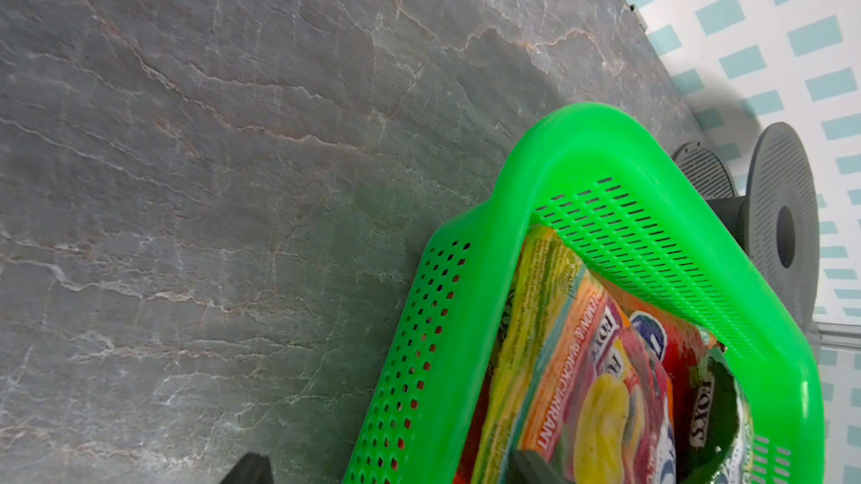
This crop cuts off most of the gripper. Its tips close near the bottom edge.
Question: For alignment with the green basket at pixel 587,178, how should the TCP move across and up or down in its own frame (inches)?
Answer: right: 3.9 in; up: 1.4 in

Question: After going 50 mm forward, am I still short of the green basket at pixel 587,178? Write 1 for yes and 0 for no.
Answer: 1

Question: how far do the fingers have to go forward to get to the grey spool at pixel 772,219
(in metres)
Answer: 0.251 m

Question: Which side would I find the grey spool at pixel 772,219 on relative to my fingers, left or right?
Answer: right

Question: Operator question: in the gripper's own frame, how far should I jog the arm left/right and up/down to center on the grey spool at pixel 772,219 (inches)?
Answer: right: 13.3 in; down: 1.4 in

